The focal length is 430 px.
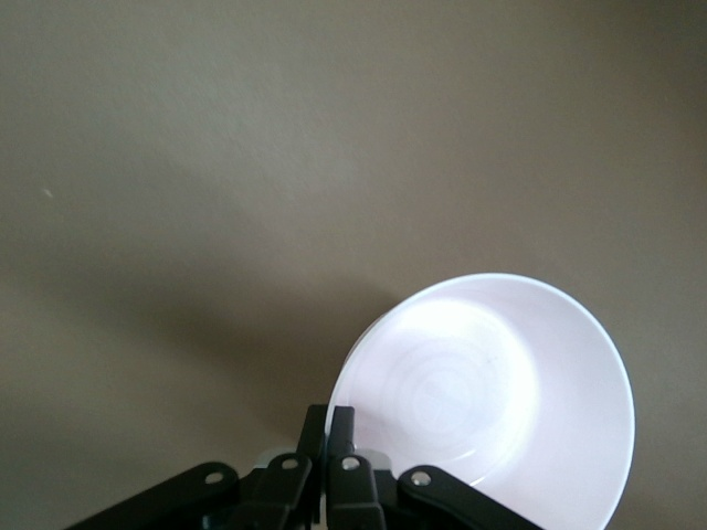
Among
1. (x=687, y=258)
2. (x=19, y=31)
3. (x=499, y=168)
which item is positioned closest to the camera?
(x=19, y=31)

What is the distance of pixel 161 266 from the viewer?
265 mm

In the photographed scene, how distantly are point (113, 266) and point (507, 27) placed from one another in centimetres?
30.2

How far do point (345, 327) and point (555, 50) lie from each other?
0.246 m

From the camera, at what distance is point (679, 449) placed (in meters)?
0.380

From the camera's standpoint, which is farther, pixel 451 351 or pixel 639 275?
pixel 639 275

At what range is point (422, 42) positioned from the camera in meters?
0.280

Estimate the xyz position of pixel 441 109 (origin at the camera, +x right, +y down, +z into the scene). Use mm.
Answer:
(57, -108, 289)

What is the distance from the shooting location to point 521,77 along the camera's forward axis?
0.298 meters

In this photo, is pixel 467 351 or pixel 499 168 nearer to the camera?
pixel 467 351

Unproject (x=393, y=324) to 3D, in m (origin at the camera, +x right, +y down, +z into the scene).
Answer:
(0.017, 0.025, 0.195)

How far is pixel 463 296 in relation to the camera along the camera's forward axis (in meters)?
0.185

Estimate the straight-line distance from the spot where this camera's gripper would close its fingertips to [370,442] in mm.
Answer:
35

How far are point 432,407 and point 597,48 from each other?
286 mm

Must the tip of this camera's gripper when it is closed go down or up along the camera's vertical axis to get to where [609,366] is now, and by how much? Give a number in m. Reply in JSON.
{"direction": "up", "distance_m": 0.025}

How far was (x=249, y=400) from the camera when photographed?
11.43 inches

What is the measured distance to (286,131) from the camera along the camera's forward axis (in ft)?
0.886

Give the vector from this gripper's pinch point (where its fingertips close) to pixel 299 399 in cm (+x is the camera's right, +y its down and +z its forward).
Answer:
(-2.9, 2.8, 13.3)

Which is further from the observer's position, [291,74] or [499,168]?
[499,168]

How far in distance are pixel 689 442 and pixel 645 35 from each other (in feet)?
1.135

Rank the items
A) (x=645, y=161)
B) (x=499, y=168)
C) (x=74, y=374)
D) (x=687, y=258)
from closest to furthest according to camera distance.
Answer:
1. (x=74, y=374)
2. (x=499, y=168)
3. (x=645, y=161)
4. (x=687, y=258)

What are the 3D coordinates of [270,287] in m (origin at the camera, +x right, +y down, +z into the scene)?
(-0.057, 0.012, 0.283)

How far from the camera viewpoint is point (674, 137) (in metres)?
0.330

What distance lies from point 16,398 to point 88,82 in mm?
193

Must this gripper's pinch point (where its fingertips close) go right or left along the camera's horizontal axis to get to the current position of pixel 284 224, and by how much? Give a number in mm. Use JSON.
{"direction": "left", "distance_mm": 37}

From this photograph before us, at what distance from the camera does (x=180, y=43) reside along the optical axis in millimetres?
249

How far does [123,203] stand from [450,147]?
0.213 m
